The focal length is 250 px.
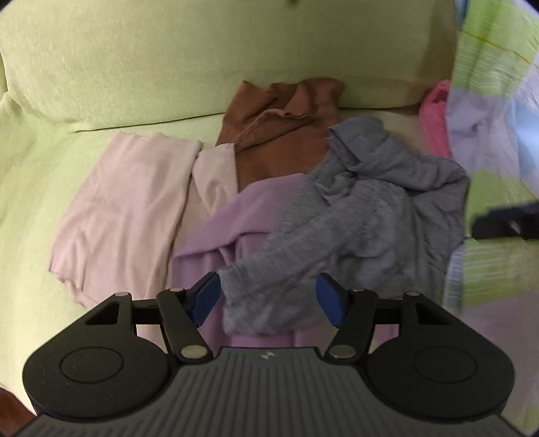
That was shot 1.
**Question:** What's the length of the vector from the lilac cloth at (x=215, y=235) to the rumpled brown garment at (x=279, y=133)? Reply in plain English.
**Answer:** Around 13.5 cm.

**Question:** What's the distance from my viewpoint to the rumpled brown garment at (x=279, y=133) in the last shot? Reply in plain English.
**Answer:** Maybe 26.5 cm.

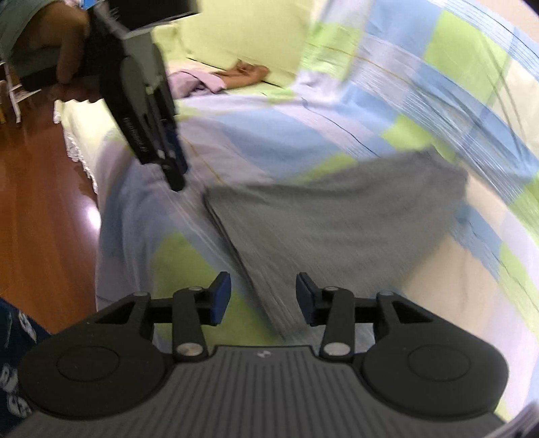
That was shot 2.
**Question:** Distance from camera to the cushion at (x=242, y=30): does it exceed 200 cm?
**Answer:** nope

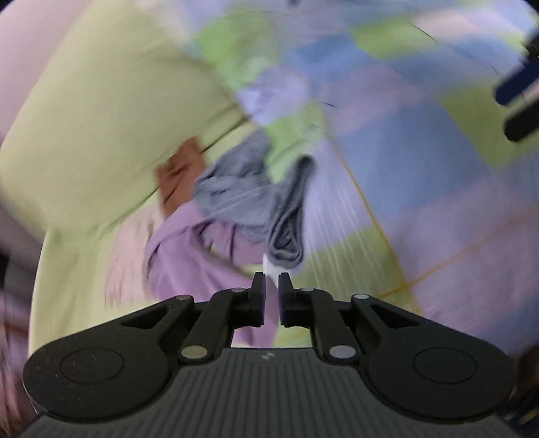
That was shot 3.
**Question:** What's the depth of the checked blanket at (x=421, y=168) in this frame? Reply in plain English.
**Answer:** That's 23.1 cm.

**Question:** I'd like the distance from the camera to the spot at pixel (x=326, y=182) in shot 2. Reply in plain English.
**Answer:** Somewhere near 32.5 cm.

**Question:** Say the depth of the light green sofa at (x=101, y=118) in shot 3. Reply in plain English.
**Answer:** Depth: 41.1 cm.

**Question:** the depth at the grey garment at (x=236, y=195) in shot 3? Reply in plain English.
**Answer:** It's roughly 38.1 cm from the lens.

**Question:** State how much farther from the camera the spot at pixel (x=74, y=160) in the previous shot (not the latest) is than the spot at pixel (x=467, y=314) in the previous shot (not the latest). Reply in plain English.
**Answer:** My estimate is 83.6 cm.

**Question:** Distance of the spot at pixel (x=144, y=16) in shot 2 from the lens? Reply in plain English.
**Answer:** I'd say 10.1 cm.

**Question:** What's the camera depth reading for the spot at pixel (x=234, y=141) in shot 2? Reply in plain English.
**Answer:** I'd estimate 35.5 cm.

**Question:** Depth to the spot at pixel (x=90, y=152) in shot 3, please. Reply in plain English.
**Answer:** It's roughly 45.7 cm from the lens.

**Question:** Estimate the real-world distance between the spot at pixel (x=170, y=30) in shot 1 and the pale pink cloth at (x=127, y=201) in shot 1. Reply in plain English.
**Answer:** 20.7 cm

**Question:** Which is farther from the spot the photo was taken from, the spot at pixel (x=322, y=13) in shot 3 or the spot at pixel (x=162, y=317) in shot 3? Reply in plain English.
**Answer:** I'd go with the spot at pixel (x=322, y=13) in shot 3.

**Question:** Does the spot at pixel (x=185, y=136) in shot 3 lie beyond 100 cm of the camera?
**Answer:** nope

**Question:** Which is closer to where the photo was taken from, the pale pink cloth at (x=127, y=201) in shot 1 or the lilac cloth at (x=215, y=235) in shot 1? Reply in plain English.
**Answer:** Looks like the lilac cloth.

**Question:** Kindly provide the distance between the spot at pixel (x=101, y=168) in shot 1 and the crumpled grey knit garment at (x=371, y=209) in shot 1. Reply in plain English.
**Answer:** It's about 33.5 cm.

